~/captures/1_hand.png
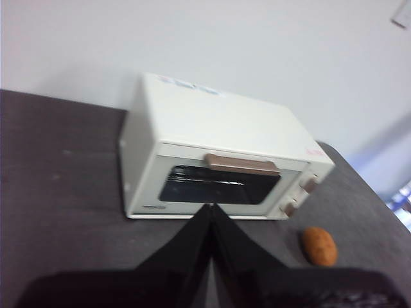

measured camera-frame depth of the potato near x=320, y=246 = 603 mm
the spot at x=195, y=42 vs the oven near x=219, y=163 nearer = the oven near x=219, y=163
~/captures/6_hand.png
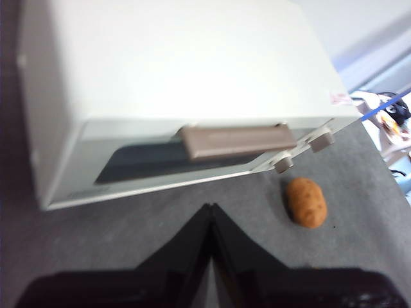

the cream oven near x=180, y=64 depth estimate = 242 mm
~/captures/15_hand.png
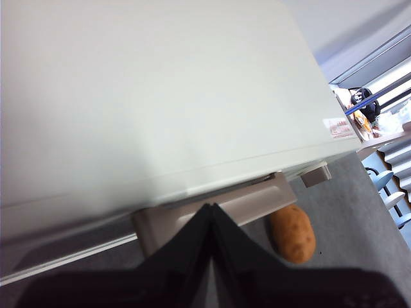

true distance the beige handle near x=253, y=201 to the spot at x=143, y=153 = 90 mm
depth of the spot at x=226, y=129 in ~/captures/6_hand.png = 258 mm
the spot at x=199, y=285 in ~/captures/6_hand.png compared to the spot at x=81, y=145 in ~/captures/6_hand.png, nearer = the spot at x=199, y=285 in ~/captures/6_hand.png
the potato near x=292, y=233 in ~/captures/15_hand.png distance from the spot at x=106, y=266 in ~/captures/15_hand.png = 263 mm
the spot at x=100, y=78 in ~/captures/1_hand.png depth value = 709 mm
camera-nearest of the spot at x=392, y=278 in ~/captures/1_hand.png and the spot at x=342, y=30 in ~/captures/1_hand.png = the spot at x=392, y=278 in ~/captures/1_hand.png
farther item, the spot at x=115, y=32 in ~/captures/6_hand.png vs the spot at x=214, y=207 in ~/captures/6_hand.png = the spot at x=115, y=32 in ~/captures/6_hand.png
